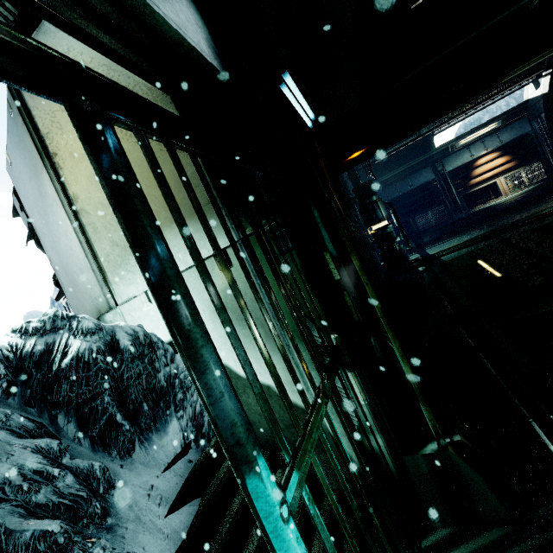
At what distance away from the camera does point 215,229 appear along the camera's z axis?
2330 millimetres

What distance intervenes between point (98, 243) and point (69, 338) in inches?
48.7

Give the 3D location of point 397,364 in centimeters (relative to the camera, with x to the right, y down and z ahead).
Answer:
(92, 67, 210)

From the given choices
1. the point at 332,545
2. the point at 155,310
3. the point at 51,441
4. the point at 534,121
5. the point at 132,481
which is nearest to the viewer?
the point at 332,545

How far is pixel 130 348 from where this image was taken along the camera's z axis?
216 cm

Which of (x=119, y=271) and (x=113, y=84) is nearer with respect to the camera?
(x=113, y=84)

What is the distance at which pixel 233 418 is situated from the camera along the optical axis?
89 centimetres

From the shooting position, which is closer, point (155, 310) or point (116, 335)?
point (116, 335)

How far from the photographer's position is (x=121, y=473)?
1.82 m

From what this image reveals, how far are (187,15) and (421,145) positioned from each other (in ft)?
41.3

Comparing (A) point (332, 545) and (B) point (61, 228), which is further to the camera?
(B) point (61, 228)

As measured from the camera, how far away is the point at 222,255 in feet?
3.92

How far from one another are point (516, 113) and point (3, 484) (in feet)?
53.1

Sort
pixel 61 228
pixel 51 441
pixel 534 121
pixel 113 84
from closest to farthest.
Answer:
pixel 113 84 < pixel 51 441 < pixel 61 228 < pixel 534 121

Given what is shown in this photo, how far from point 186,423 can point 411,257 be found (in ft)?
32.7

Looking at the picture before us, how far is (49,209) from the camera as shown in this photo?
11.0 ft

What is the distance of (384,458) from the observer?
2.00 meters

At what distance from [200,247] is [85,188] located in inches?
56.5

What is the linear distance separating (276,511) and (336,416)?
1.48m

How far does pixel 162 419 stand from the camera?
228 cm

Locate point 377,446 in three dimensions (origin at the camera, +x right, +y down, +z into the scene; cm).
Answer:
(79, 132, 216)

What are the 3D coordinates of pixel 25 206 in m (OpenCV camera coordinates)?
(-3.67, -1.03, 4.05)

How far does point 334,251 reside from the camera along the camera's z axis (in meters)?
2.08
